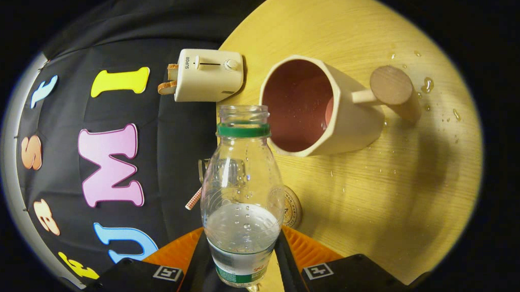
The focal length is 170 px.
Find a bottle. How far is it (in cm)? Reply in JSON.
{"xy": [243, 193], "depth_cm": 9.2}
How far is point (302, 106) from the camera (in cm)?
13.1
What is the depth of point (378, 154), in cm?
12.6
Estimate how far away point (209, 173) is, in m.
0.10
